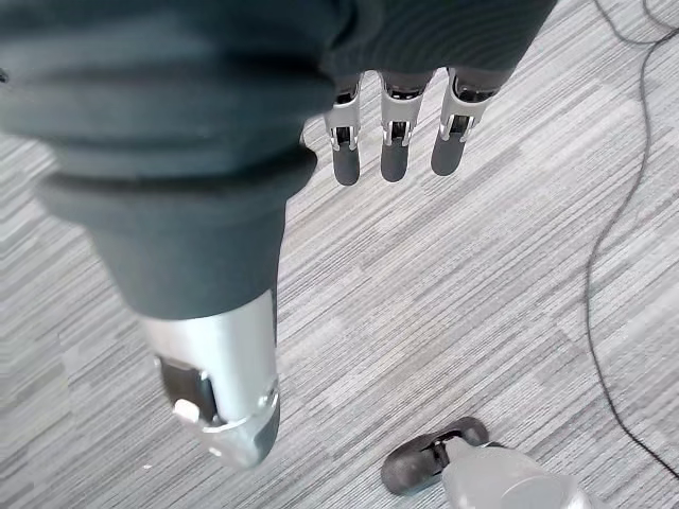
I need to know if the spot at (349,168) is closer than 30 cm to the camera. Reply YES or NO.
YES
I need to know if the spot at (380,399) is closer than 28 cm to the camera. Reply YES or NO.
NO
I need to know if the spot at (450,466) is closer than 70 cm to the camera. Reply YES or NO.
YES
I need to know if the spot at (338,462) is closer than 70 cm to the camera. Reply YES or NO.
YES
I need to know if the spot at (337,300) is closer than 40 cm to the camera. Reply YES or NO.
NO
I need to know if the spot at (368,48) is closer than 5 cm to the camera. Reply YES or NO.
NO
